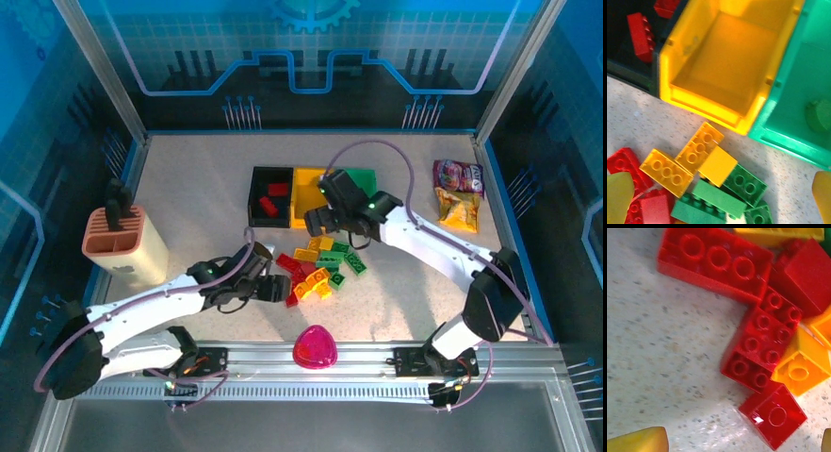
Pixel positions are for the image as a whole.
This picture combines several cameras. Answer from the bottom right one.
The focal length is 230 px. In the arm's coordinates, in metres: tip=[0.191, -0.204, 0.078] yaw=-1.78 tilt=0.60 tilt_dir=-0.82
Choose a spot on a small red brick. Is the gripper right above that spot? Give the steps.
Small red brick: pixel (772, 416)
Spot straight below the gripper: (708, 406)
Error right in the picture ≈ 0.037 m
Error up in the picture ≈ -0.004 m
Picture right, in the arm's axes = (cos(yaw), sin(yaw)) = (cos(-1.78), sin(-1.78)) = (-0.208, -0.978)
Picture up, in the arm's axes = (-sin(yaw), cos(yaw)) = (0.978, -0.208)
Move = error right · picture right + error up · picture up = 0.037 · (-0.208, -0.978) + (-0.004) · (0.978, -0.208) = (-0.012, -0.035) m
New position = tip + move = (0.191, -0.204) + (-0.012, -0.035) = (0.179, -0.239) m
Distance to move = √((-0.012)² + (-0.035)²) = 0.037 m
Lined up (within 0.02 m)? 0.037 ≥ 0.02, so no
